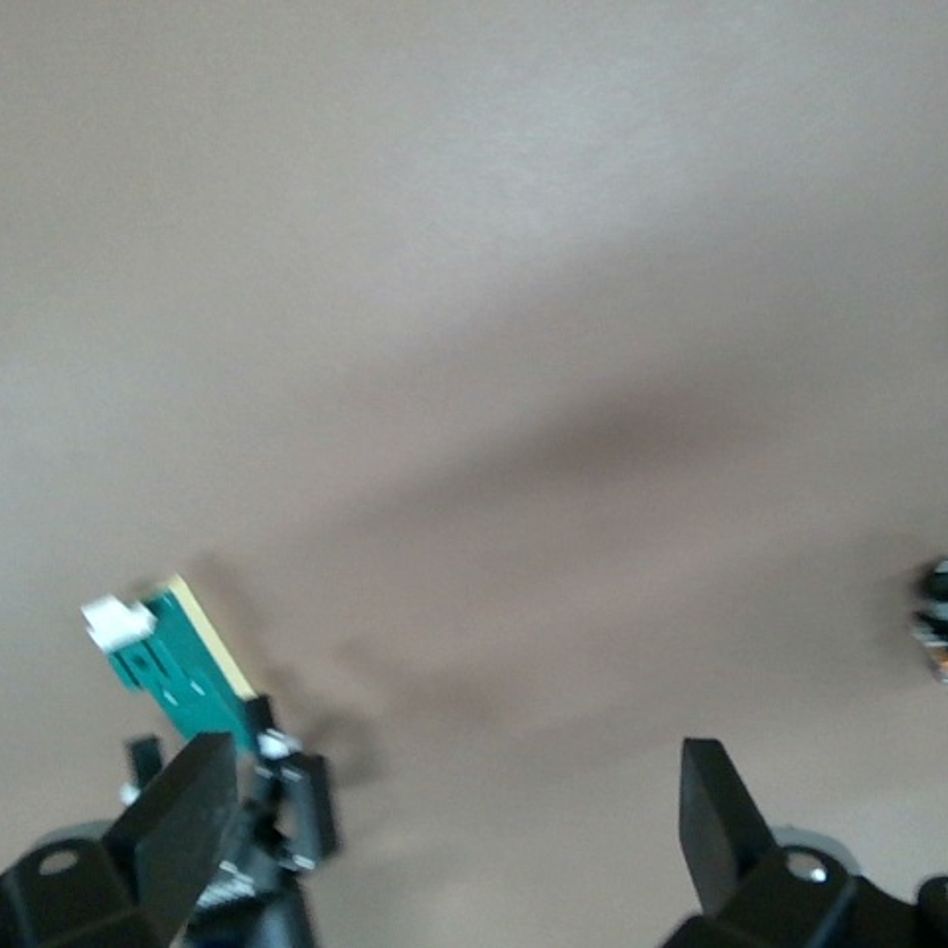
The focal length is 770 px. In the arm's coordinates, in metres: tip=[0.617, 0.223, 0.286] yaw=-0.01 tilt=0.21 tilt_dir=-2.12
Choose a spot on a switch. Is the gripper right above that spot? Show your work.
Switch: at (170, 656)
Spot straight below the gripper: (546, 433)
Error right in the image: about -0.225 m
Error up in the image: about -0.131 m
Image right, in the arm's axes = (cos(yaw), sin(yaw)) = (cos(-0.01), sin(-0.01)) = (1.000, -0.010)
Image up, in the arm's axes = (-sin(yaw), cos(yaw)) = (0.010, 1.000)
Move = error right * image right + error up * image up = -0.225 * (1.000, -0.010) + (-0.131) * (0.010, 1.000) = (-0.226, -0.129) m
Target = tip + move = (0.617, 0.223) + (-0.226, -0.129) = (0.391, 0.094) m
Distance to move = sqrt((-0.226)^2 + (-0.129)^2) = 0.260 m
Lined up (within 0.02 m)? 0.260 >= 0.02, so no
